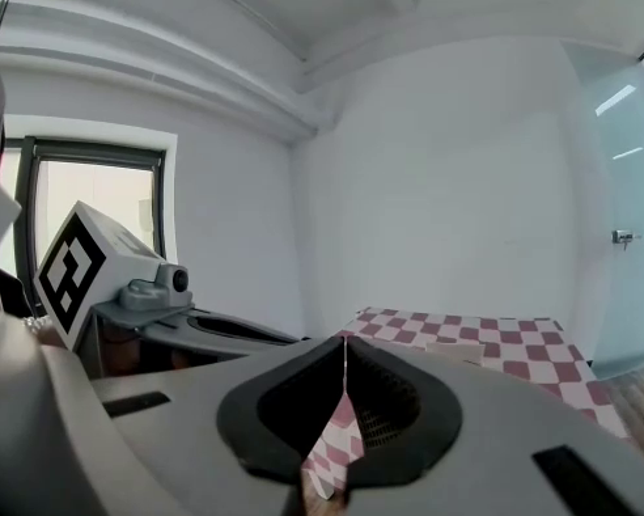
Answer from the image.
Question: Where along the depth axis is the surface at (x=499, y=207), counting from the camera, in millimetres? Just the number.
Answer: 919

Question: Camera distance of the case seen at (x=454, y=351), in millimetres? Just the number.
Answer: 445

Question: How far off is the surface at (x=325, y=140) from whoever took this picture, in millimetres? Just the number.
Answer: 1542

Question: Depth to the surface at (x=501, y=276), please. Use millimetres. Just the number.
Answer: 970

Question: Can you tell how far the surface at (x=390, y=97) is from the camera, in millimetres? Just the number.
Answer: 1157

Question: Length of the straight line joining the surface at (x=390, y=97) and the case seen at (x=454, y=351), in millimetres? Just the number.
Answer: 1652

